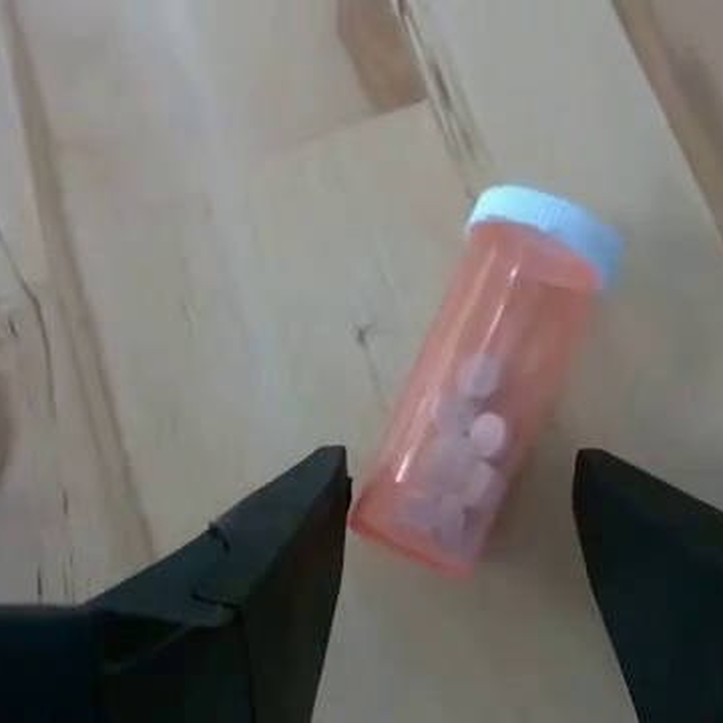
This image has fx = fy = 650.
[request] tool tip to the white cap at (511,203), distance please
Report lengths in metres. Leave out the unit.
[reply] 0.047
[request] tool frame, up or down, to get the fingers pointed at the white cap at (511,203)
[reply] up
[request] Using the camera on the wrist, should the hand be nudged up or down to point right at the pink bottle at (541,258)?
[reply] up
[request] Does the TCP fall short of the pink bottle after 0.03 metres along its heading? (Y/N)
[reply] N
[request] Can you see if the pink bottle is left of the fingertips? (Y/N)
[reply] N
